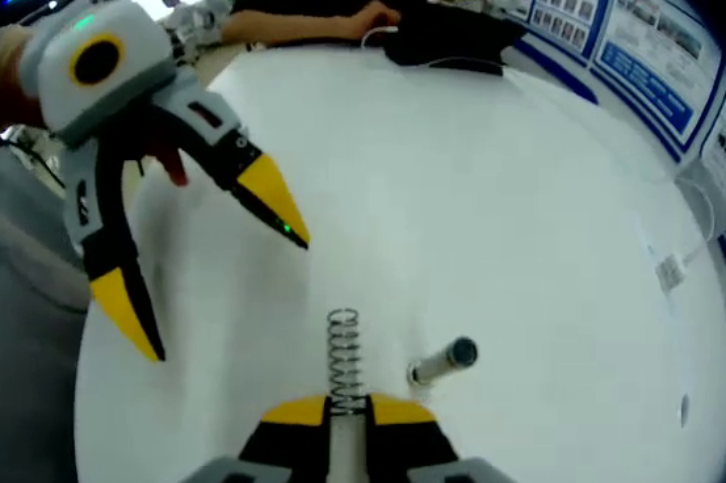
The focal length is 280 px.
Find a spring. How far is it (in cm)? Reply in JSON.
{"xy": [343, 320], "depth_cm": 15.0}
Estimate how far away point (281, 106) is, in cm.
26.6
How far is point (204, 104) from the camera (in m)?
0.114
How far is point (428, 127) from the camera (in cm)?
24.9
